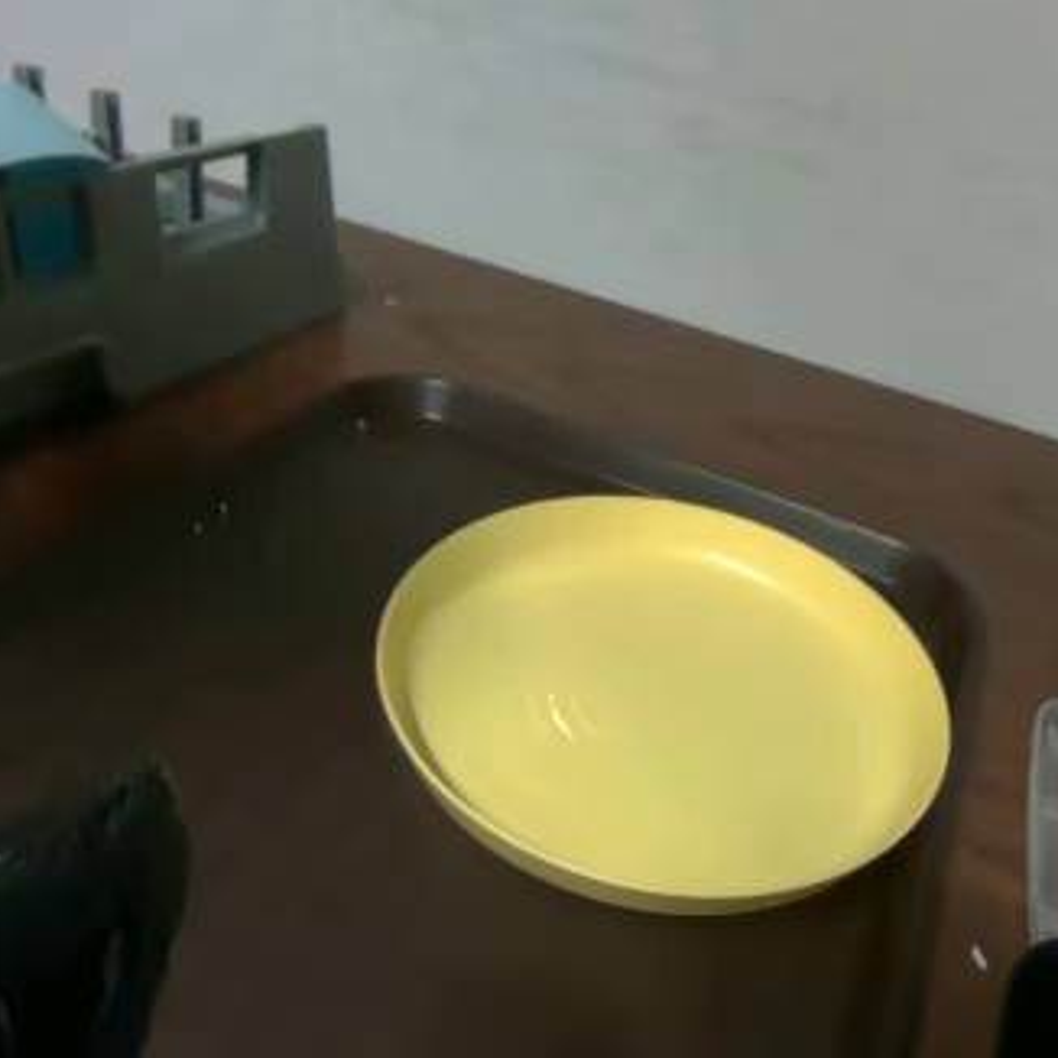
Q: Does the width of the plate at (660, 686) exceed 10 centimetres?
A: yes
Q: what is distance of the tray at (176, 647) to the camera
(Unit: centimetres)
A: 33.4
